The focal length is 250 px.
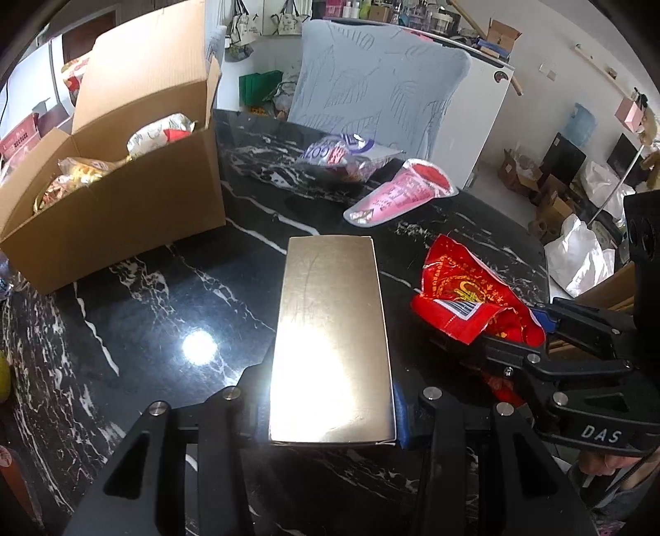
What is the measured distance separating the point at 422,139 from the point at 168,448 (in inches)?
25.42

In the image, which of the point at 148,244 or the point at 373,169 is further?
the point at 373,169

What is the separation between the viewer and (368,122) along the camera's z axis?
1.720 ft

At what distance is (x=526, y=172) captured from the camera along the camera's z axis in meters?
1.614

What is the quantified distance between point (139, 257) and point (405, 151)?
0.567 metres

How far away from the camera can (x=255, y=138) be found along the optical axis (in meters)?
0.290

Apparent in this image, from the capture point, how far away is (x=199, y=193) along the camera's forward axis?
160 millimetres

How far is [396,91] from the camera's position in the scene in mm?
464

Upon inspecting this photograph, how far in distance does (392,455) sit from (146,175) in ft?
0.738

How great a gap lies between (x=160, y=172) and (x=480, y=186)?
6.955 feet

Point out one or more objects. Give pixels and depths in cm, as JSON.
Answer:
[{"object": "shiny gold box", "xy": [331, 321], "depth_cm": 9.8}, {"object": "open cardboard box", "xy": [123, 207], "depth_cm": 12.8}, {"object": "grey covered chair", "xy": [379, 83], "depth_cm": 46.7}, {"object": "pink cone-shaped packet", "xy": [404, 194], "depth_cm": 22.4}, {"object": "purple-and-white bag", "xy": [343, 156], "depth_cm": 20.5}, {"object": "black marble table", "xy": [143, 309], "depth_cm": 14.6}]

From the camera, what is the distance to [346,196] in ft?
0.751

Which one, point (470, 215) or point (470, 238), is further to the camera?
point (470, 215)

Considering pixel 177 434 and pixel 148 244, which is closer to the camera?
pixel 177 434

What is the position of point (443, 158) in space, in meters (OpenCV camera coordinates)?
(0.710, -0.747, 1.326)

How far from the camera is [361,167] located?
0.225m

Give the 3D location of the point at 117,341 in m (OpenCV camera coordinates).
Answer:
(-0.150, 0.044, 0.129)

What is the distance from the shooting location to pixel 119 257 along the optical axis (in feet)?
0.524
